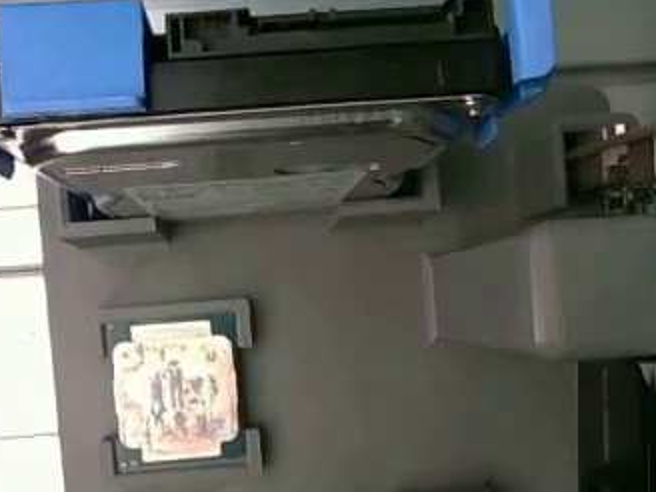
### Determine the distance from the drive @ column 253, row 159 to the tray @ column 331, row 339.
Somewhere around 12.8 cm.

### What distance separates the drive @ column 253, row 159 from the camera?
It's roughly 17.1 cm from the lens.

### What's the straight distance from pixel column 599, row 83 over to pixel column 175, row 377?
That's roughly 19.4 cm.

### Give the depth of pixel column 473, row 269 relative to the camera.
It's about 22.5 cm away.

